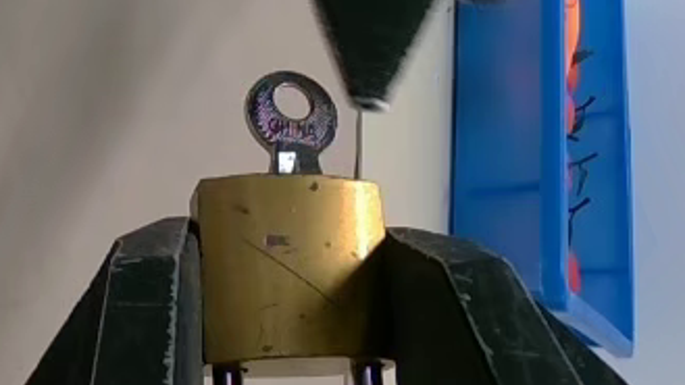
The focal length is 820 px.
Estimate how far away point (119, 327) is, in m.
0.072
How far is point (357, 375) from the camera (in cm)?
10.3
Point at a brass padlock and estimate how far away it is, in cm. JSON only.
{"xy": [288, 269], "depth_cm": 9.8}
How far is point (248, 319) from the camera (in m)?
0.097
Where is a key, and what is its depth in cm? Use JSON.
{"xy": [288, 119], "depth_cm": 12.0}
